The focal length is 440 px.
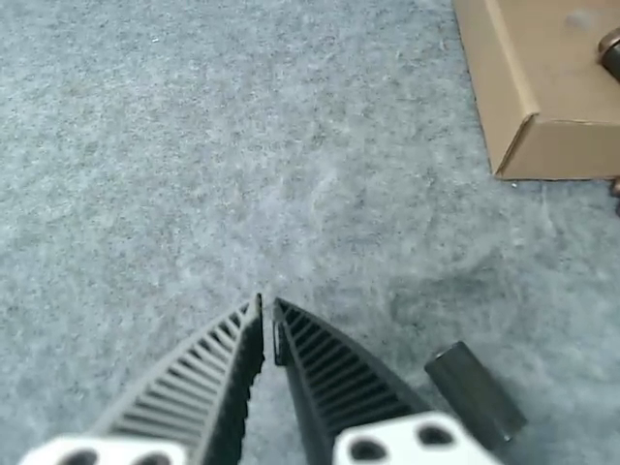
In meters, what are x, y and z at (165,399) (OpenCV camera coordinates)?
(-0.028, 0.032, 0.085)

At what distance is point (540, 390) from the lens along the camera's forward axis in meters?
0.159

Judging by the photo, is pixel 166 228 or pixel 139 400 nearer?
pixel 139 400

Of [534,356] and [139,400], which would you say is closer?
[139,400]

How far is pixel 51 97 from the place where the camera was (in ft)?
0.786

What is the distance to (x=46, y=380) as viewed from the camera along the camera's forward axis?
17.7cm

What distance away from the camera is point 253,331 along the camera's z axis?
0.375 feet

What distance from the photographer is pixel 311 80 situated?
22.9cm

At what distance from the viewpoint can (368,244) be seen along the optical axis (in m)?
0.188

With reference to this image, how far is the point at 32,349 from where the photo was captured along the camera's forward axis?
18.3cm

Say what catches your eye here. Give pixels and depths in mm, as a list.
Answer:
- short black cylindrical sleeve (476, 393): 152 mm
- grey felt table cover (194, 145): 218 mm

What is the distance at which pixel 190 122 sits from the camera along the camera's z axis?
22.4 cm

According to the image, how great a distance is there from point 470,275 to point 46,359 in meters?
0.178

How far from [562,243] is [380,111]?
10.2cm

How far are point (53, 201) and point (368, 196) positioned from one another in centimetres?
15.1

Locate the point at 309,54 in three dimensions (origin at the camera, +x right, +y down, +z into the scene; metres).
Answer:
(0.001, -0.098, 0.236)

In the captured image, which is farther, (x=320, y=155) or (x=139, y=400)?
(x=320, y=155)

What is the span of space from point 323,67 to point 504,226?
0.123m
